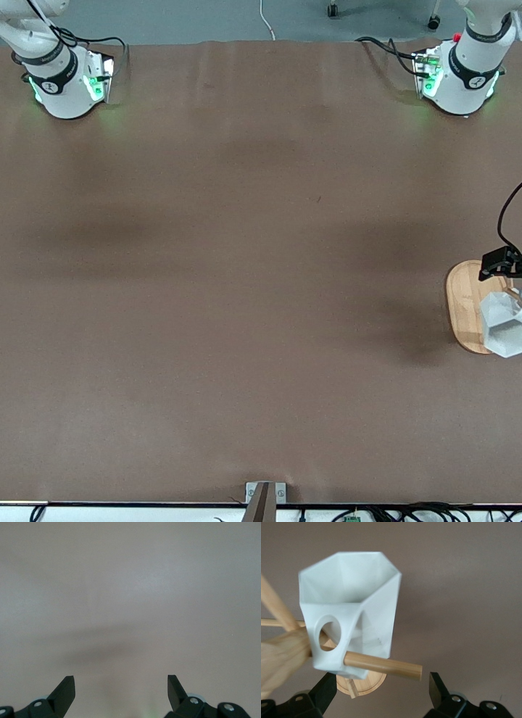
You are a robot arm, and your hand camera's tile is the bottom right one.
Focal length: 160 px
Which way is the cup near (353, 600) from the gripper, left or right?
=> left
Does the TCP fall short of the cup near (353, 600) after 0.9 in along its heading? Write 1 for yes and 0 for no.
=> 1
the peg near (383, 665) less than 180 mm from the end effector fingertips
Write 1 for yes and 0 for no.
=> 1
